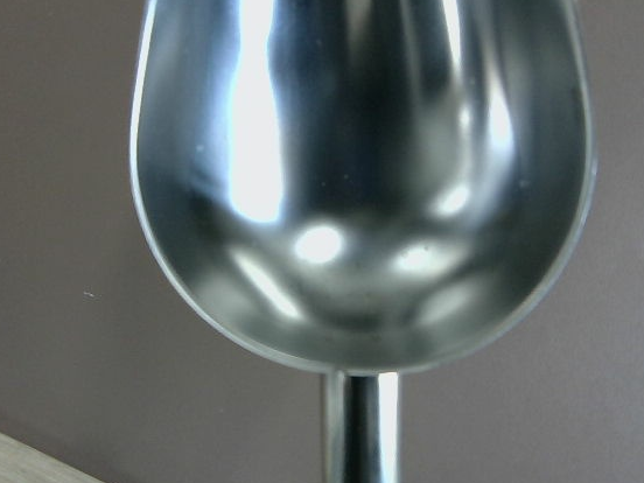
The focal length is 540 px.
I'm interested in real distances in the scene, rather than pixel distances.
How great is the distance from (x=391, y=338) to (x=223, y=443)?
0.684 ft

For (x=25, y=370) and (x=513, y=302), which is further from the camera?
(x=25, y=370)

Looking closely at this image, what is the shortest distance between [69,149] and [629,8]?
308mm

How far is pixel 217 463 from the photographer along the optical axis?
0.299 meters

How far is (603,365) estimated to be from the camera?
0.960 ft

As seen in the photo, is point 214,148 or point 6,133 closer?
point 214,148

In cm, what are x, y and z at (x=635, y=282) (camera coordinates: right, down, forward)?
(16.6, 2.2, 29.0)

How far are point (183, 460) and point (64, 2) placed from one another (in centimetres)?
25.9

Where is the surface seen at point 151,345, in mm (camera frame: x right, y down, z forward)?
(-94, 57, 296)

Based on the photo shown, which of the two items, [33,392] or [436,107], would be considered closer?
[436,107]

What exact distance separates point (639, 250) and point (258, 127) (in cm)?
24.0

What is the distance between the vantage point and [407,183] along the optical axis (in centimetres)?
13.8

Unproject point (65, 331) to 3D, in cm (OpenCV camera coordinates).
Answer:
(-14.2, 5.0, 29.7)

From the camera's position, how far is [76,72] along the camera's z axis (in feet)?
0.948

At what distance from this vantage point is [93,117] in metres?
0.290

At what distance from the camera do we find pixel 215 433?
0.978 feet

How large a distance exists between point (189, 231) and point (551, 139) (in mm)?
98

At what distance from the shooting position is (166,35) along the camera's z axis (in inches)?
5.47

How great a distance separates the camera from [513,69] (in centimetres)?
14.5

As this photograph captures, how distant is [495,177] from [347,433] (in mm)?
72

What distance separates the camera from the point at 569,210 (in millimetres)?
144
